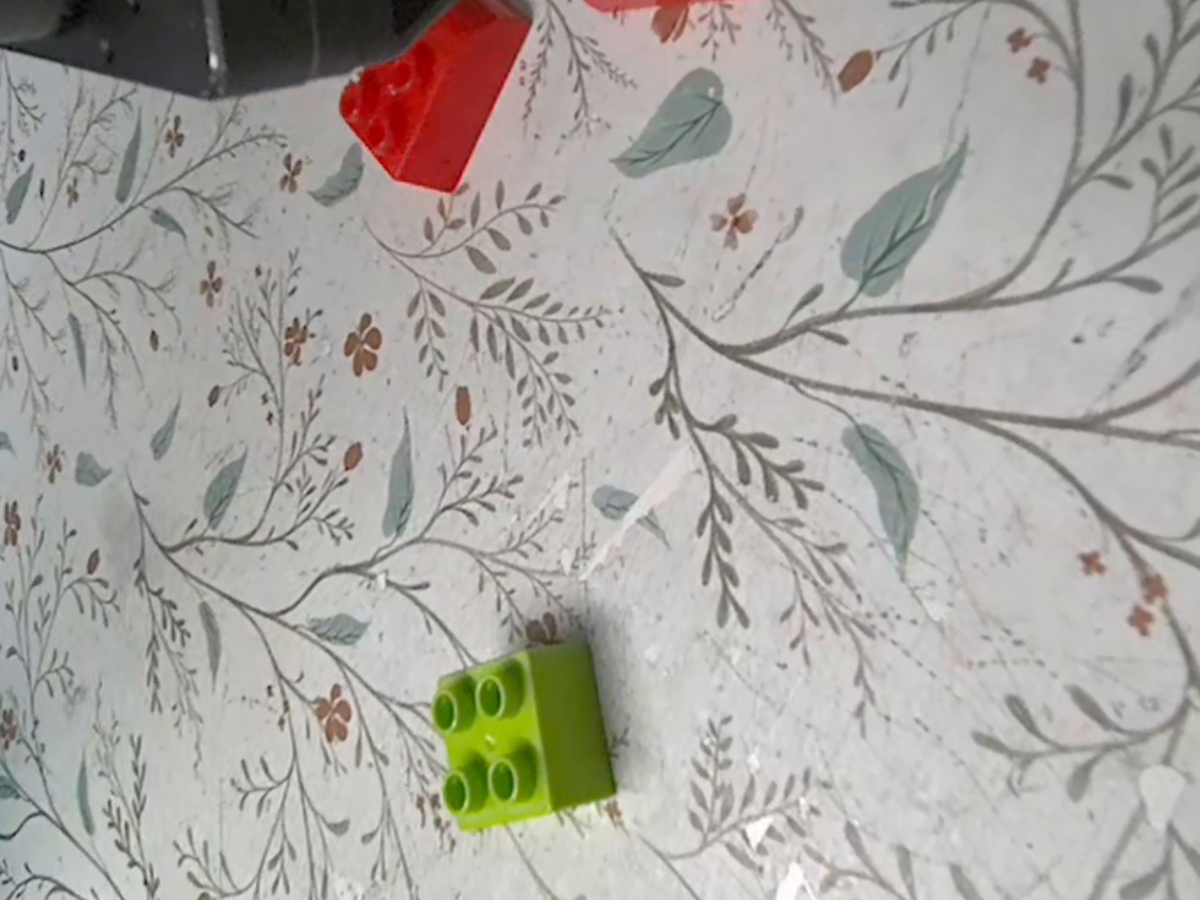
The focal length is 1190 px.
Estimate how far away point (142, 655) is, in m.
0.411
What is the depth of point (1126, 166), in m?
0.195
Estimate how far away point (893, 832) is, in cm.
21.3
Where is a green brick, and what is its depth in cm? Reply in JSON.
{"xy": [525, 735], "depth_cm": 25.2}
